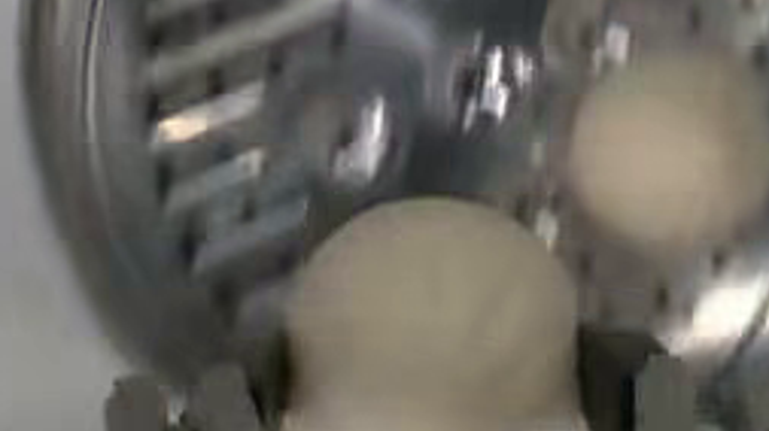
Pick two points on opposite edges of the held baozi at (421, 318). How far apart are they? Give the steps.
True size ≈ 6.8 cm
Endpoints: (288, 321), (576, 316)
Apparent size = √((576 − 288)² + (321 − 316)²) = 288 px
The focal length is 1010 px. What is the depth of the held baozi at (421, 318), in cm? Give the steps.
Distance = focal length × true size / apparent size = 1010 × 6.8 / 288 = 23.8 cm
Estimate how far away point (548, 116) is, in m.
0.382
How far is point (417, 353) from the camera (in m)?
0.225
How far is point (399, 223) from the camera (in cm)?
24.0
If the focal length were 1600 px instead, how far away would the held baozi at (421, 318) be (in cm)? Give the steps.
Distance = focal length × true size / apparent size = 1600 × 6.8 / 288 = 37.8 cm
